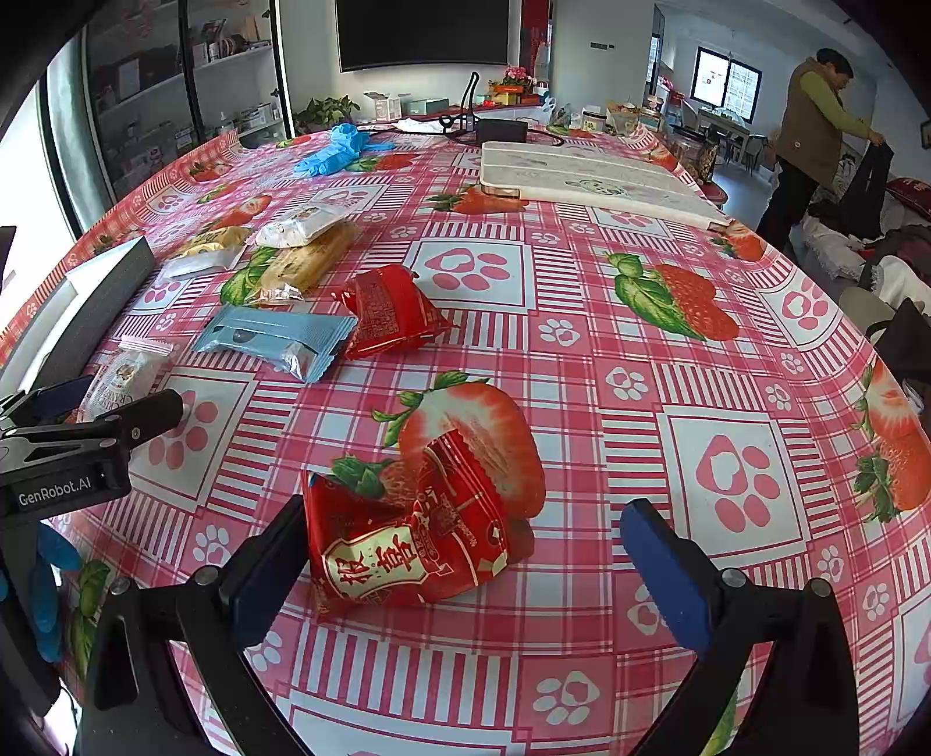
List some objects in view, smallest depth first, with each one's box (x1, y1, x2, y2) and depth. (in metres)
1. red snack packet: [302, 431, 509, 614]; 0.090 m
2. red snack packet: [333, 264, 452, 360]; 0.137 m
3. light blue snack packet: [193, 305, 357, 384]; 0.143 m
4. white snack packet: [254, 201, 352, 248]; 0.175 m
5. white plastic board: [480, 142, 729, 230]; 0.291 m
6. blue disposable glove: [293, 123, 370, 177]; 0.355 m
7. green potted plant: [294, 96, 361, 134]; 1.419 m
8. gray box: [404, 98, 450, 116]; 1.852 m

